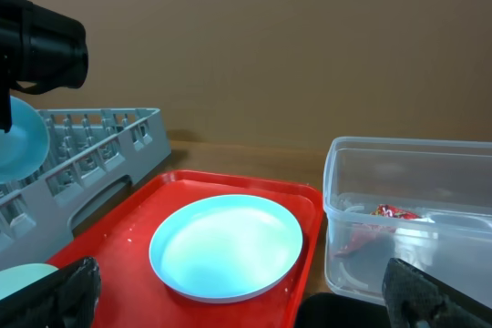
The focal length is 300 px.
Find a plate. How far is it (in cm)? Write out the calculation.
Position in the image: (227, 242)
Edge pixels: (149, 249), (301, 249)
Span in the image = 301 - 149 = 152 px
Actual span ≈ 18.0 cm
Distance = focal length · actual span / span in the image = 300 · 18.0 / 152 = 35.5 cm
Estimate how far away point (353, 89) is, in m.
0.547
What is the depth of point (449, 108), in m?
0.504
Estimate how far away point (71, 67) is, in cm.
28.9
